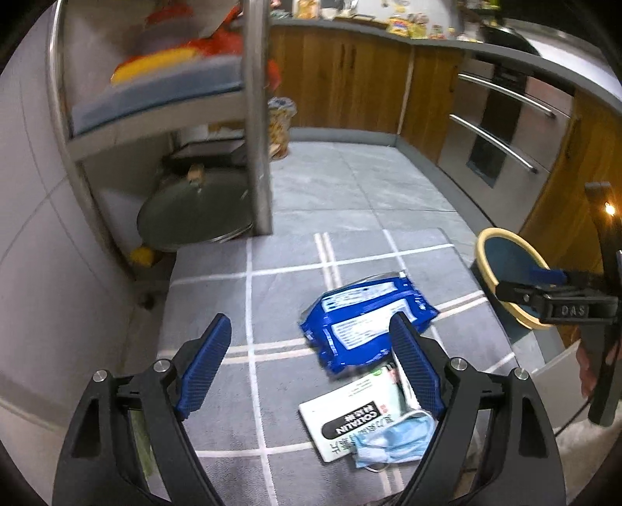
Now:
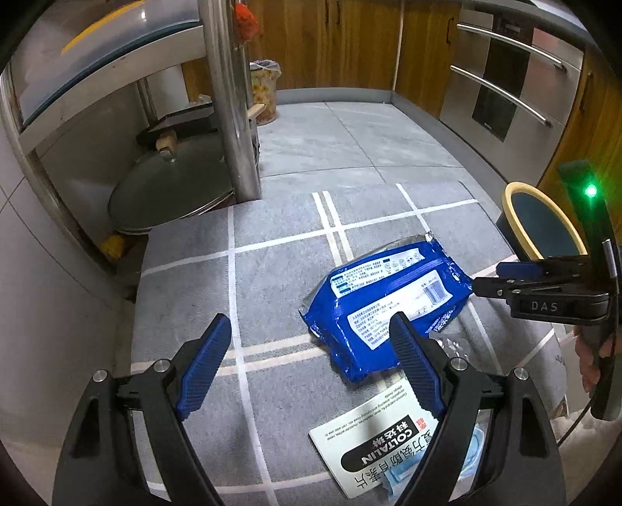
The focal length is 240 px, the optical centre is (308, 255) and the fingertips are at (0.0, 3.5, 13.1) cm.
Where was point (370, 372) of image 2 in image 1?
[347, 366]
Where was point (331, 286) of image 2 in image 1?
[322, 304]
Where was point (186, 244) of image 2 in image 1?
[211, 264]
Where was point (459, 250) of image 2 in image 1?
[429, 285]
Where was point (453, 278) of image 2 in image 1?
[419, 306]
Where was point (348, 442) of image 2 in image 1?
[327, 416]
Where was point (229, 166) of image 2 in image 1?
[252, 203]
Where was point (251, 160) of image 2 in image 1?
[269, 199]
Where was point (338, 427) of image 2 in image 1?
[320, 404]
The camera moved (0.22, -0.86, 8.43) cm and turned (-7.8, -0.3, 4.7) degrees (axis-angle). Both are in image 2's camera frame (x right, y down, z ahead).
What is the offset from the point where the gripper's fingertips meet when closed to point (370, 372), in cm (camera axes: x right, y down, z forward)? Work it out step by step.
In image 1: (347, 366)
Lens distortion: large, but it has little effect on this depth
Without the rotation = (347, 366) rotated by (7.8, 0.3, -4.7) degrees = (354, 325)
Parallax in y = 325 - 372 = -47 px
Pixels from centre = 325 - 255 = 70 px
Depth = (focal length × move down - pixels from centre × move ahead) / parallax = (240 × (-0.86) - 70 × 8.43) / (-47) = (-206.4 - 590.1) / (-47) = -796.5 / (-47) = 16.9 cm
Right of the camera ≈ 4.9 cm
Down from the camera ≈ 9.3 cm
From the fingertips = (right, down, depth) - fingertips = (4.9, 9.3, 16.9) - (0.0, 3.5, 13.1) = (4.9, 5.8, 3.8) cm
If I closed now, would that point be between the fingertips? no
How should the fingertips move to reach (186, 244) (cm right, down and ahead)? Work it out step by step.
In image 1: (211, 264)
Lens distortion: too large to triangulate
Estimated depth ≈ 27.0 cm
Right of the camera ≈ -15.3 cm
Down from the camera ≈ -1.3 cm
From the fingertips = (right, down, depth) - fingertips = (-15.3, -1.3, 27.0) - (0.0, 3.5, 13.1) = (-15.3, -4.8, 13.9) cm
If I closed now, would that point be between the fingertips? no
